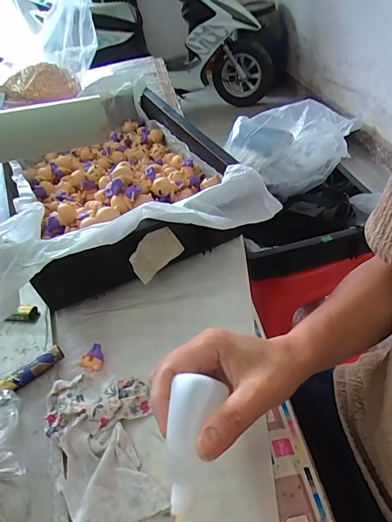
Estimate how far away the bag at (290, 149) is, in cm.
84.0
